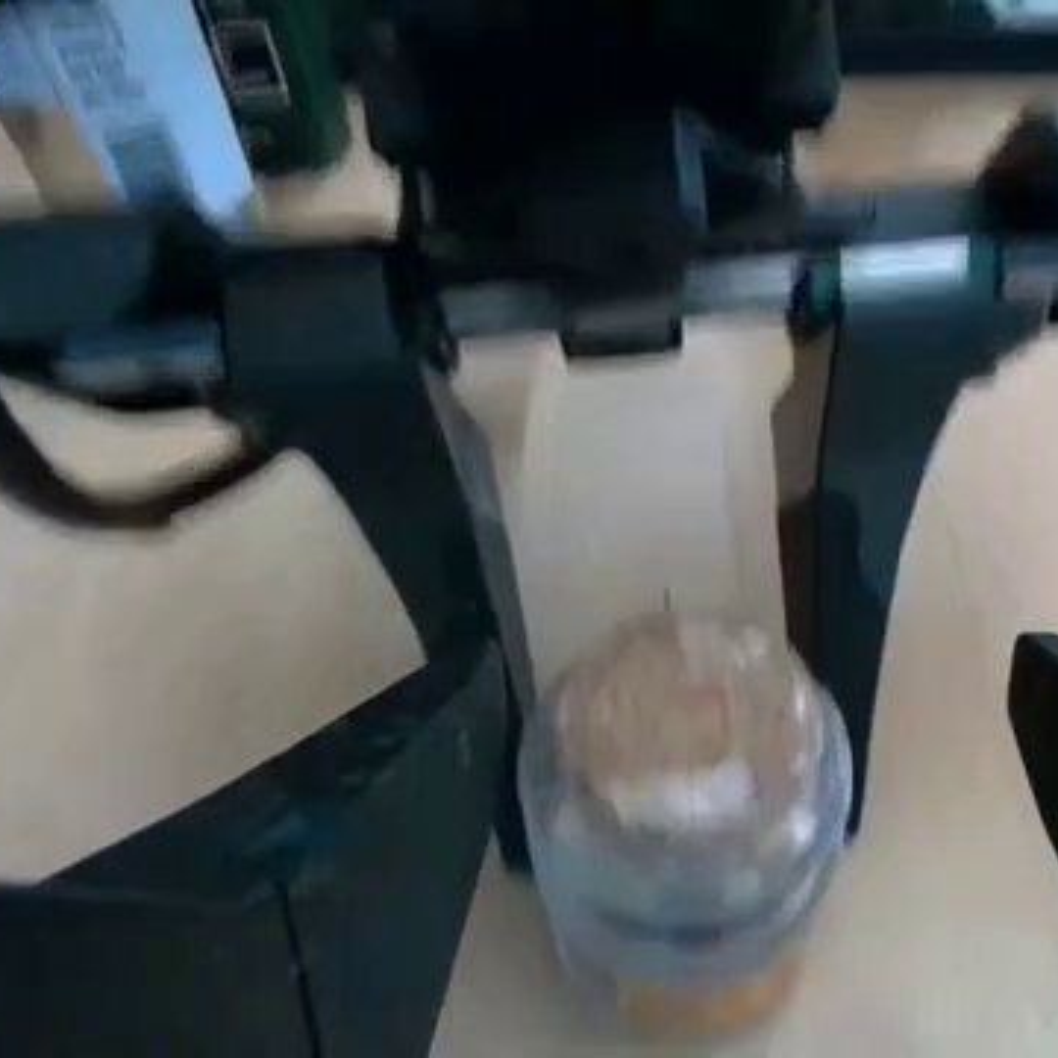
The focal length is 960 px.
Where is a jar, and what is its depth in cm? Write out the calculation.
Position in the image: (686, 777)
Edges: (525, 806), (839, 850)
Size in the image = √((839 - 525)² + (850 - 806)²) = 317 px
True size ≈ 3.7 cm
Distance = focal length × true size / size in the image = 960 × 3.7 / 317 = 11.2 cm
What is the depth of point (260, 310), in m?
0.12
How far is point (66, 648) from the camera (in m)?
0.19
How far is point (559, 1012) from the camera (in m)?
0.14
